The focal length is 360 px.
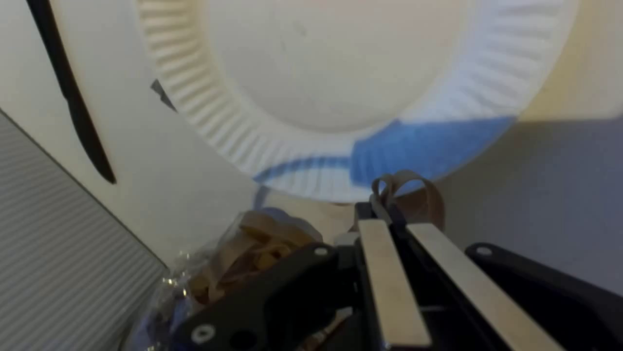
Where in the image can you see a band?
(424, 181)

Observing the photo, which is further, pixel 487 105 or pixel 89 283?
pixel 89 283

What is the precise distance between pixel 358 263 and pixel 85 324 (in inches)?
9.91

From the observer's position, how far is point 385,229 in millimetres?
131

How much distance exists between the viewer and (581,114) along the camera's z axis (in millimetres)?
181

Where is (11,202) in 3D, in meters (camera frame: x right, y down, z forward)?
(-0.234, 0.020, 0.277)

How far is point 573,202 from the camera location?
7.84 inches

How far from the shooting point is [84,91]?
10.84 inches

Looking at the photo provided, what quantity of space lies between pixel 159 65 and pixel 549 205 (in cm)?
24.2

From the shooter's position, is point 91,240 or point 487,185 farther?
point 91,240

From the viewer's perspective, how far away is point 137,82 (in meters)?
0.255

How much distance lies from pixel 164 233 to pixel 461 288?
285 millimetres

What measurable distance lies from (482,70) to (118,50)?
0.233m

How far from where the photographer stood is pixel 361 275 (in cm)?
10.4

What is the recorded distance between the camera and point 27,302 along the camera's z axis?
0.815 feet

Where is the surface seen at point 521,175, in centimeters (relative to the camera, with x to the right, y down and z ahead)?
(11.7, -0.1, 20.1)

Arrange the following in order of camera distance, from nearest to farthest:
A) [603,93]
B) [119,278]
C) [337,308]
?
[337,308], [603,93], [119,278]

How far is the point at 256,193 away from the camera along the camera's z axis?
264mm
